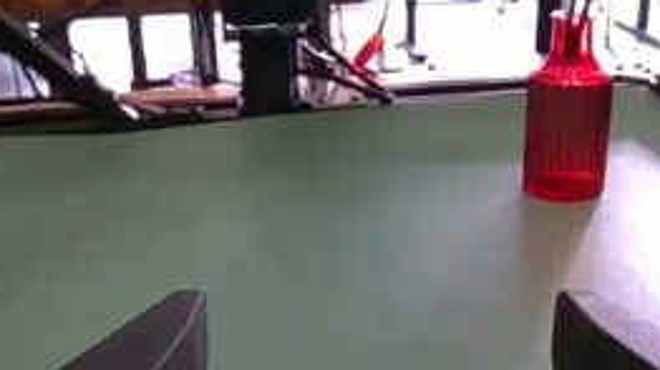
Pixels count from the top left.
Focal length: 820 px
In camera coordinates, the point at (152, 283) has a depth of 0.493 metres.
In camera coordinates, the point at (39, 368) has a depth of 0.413 metres.
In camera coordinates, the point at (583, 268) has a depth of 0.492 metres.
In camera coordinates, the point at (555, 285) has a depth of 0.473 metres.
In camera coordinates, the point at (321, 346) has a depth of 0.422 metres.
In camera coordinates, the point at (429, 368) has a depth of 0.400 metres.
